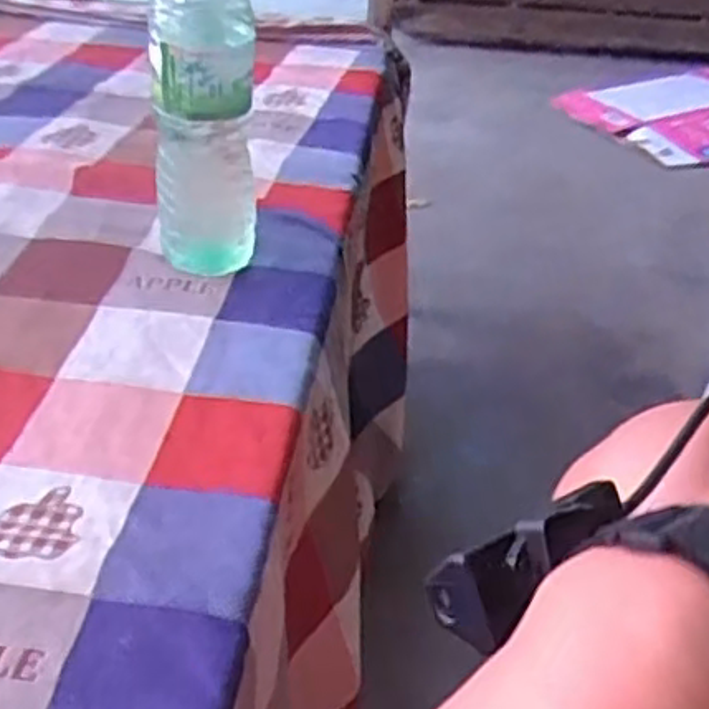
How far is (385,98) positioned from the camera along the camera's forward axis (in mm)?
1019

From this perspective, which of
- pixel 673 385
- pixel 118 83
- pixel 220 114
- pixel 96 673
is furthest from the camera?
pixel 673 385

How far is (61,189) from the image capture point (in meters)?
0.71

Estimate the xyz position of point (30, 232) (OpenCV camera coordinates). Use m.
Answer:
(-0.227, -0.085, 0.659)

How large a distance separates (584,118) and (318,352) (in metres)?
1.64

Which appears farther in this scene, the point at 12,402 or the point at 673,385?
the point at 673,385

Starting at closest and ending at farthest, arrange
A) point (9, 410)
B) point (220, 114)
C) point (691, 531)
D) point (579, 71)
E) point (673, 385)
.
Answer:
point (691, 531)
point (9, 410)
point (220, 114)
point (673, 385)
point (579, 71)

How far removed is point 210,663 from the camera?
37.7 cm

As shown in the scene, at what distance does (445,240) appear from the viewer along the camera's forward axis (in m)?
1.48

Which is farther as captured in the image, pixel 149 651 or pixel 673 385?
pixel 673 385

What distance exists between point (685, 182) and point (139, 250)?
143.4 cm

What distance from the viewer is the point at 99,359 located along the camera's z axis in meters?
0.54

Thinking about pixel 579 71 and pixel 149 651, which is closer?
pixel 149 651

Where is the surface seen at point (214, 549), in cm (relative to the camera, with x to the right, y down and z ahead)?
(-6.5, 9.0, 42.6)

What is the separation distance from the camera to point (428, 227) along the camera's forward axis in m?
1.51

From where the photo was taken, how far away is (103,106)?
847mm

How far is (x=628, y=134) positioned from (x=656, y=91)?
0.719 ft

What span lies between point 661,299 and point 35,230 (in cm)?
104.8

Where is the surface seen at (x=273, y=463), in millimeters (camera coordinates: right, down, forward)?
(-42, 56, 479)

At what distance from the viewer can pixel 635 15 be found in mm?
2218

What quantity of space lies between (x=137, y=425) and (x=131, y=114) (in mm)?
429

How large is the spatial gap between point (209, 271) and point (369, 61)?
435 millimetres

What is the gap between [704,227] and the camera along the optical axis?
1661mm
